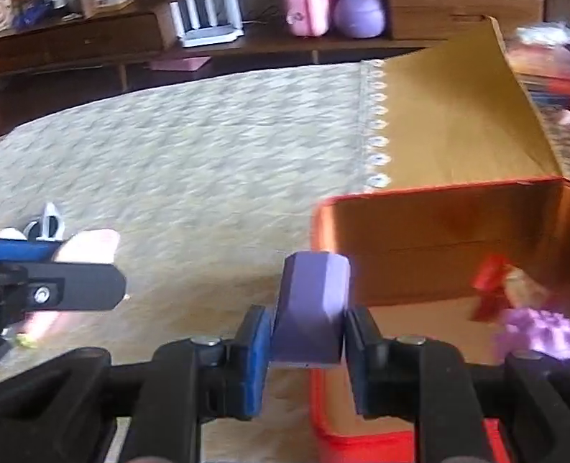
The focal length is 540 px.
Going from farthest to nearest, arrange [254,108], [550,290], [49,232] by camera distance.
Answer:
1. [254,108]
2. [49,232]
3. [550,290]

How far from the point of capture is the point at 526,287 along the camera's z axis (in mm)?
311

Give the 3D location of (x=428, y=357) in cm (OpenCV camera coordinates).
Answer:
(2.4, 2.2, 8.9)

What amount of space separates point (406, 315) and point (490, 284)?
0.06 meters

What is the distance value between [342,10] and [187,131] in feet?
4.13

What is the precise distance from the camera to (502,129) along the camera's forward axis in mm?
509

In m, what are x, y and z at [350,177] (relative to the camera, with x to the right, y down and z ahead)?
(0.059, -0.049, 0.485)

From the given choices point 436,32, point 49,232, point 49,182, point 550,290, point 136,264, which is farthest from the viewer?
point 436,32

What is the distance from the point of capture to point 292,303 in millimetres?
143

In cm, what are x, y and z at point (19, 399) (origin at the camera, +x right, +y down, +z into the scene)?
(-4.3, 2.7, 7.6)

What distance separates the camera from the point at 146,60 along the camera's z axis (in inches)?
77.28

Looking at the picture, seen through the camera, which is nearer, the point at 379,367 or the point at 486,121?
the point at 379,367

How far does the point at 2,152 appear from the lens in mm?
667

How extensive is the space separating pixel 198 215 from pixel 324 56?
1565 mm

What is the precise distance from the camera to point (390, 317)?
35.1 centimetres

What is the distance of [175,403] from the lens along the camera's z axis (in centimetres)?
7.4

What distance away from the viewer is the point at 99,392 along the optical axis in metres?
0.08

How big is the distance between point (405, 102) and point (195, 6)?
1589 mm

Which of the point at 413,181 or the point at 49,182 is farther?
the point at 49,182

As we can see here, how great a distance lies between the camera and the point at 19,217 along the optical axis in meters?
0.53

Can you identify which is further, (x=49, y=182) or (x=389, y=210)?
(x=49, y=182)

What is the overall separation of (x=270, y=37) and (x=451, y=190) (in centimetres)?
165.8

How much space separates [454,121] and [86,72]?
2134mm
